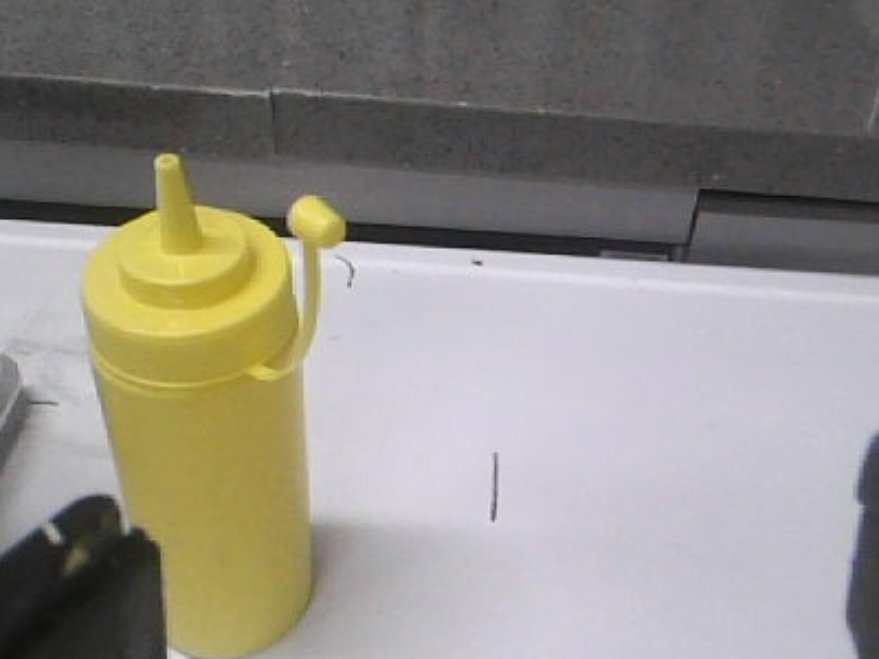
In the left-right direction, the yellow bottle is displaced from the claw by 8 cm to the left.
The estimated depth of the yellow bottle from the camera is 30 cm.
